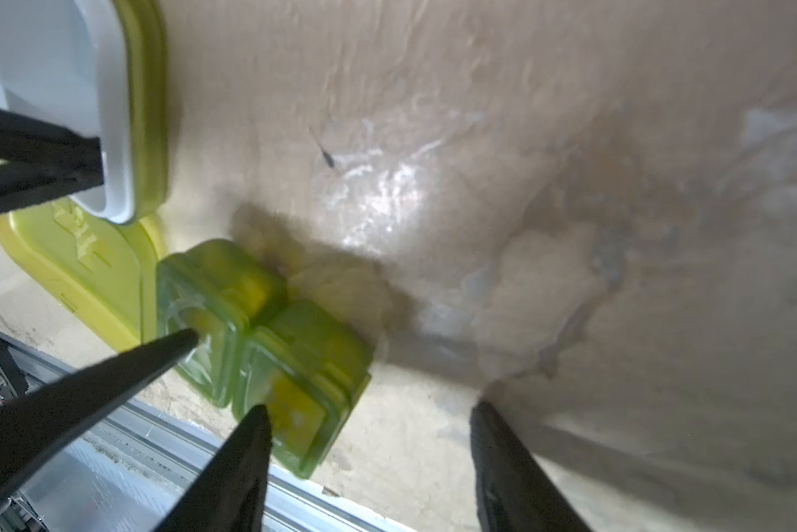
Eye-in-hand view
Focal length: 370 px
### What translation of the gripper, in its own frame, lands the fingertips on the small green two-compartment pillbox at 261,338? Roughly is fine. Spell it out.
Three centimetres to the left, then two centimetres up, then one centimetre forward

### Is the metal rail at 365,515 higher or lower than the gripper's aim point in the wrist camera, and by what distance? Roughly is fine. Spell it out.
Eight centimetres down

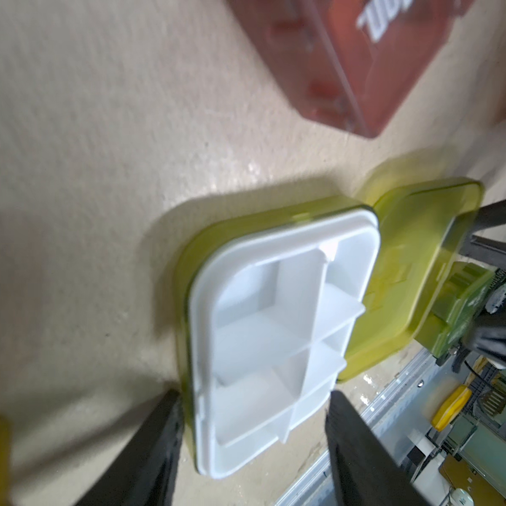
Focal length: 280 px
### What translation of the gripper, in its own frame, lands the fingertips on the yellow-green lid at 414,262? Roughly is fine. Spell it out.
Eight centimetres to the right, then two centimetres up, then six centimetres forward

